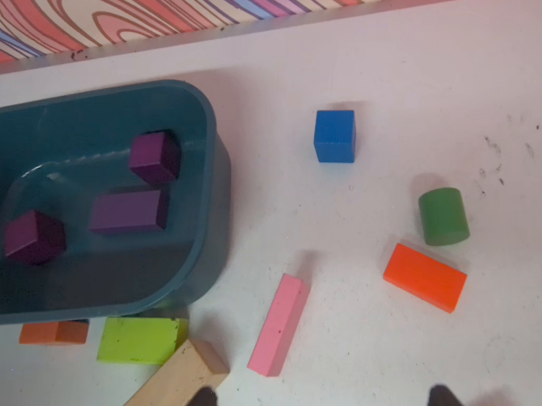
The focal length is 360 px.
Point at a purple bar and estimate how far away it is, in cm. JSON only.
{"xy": [123, 213], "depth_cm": 29.9}
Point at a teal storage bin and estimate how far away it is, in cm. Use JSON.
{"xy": [42, 156], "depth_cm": 33.9}
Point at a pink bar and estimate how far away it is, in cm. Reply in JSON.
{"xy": [292, 290], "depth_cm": 24.0}
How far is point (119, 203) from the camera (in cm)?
30.2
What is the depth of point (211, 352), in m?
0.254
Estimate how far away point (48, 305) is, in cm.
29.6
